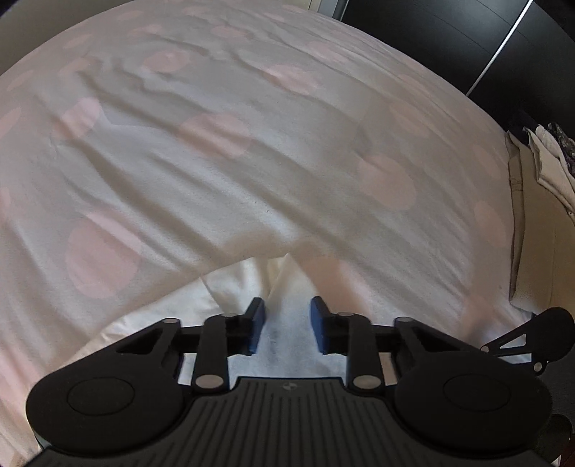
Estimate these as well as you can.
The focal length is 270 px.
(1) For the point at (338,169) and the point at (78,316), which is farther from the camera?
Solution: point at (338,169)
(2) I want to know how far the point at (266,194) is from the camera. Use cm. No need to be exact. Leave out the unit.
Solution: 20
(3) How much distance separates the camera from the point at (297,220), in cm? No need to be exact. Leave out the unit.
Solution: 19
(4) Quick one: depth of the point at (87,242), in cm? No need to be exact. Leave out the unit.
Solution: 15
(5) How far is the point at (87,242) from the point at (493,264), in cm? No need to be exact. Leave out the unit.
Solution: 37
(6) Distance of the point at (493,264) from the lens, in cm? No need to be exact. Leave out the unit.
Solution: 22
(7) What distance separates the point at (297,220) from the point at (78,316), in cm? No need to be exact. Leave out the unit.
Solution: 17
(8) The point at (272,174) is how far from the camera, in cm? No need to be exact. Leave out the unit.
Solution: 21
